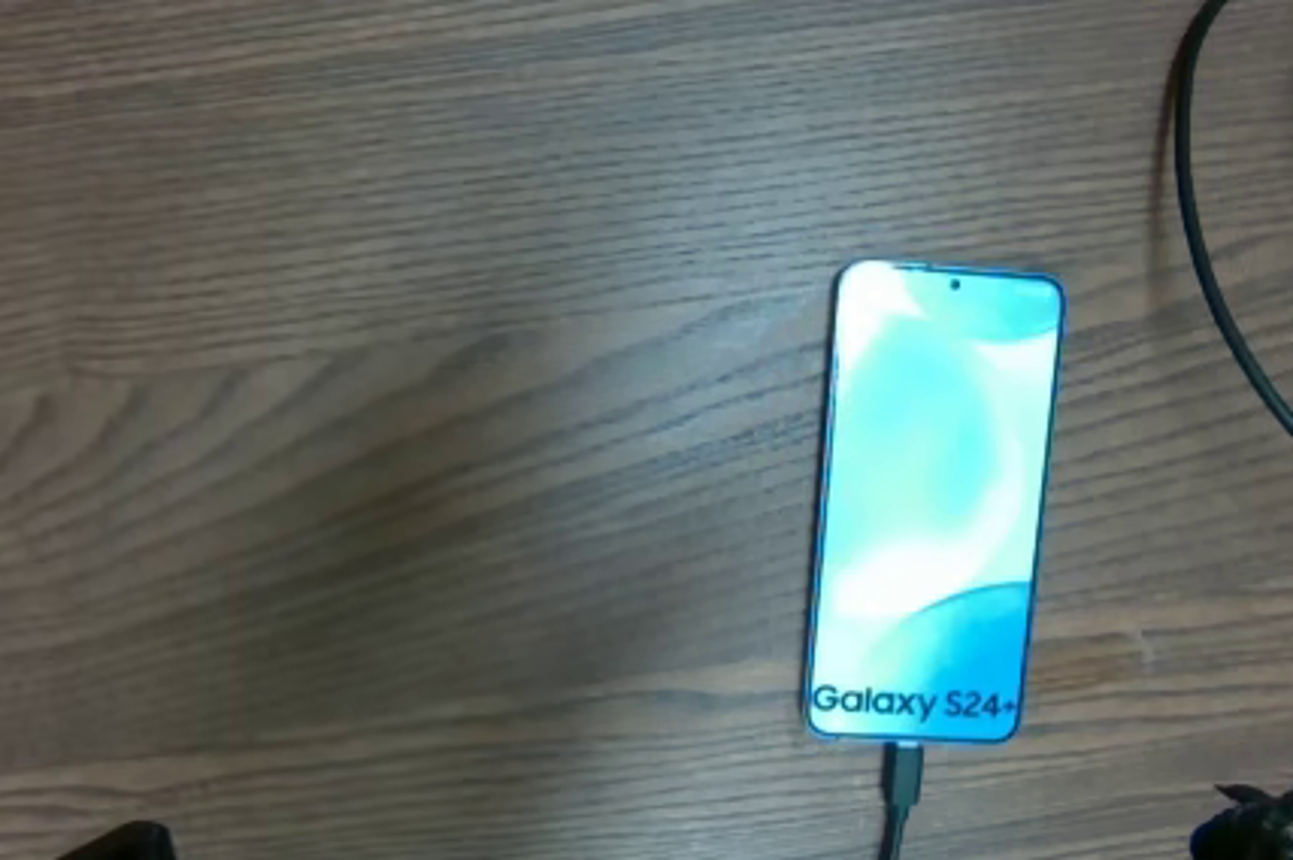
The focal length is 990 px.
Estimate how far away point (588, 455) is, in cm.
32.5
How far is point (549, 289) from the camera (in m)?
0.318
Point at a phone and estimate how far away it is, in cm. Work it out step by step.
Pixel: (943, 331)
Opposite edges: (915, 741), (952, 267)
Apparent span = √((952 − 915)² + (741 − 267)²) = 475 px
Real span ≈ 15.8 cm
Depth = focal length × real span / apparent span = 990 × 15.8 / 475 = 32.9 cm
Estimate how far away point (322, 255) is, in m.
0.312
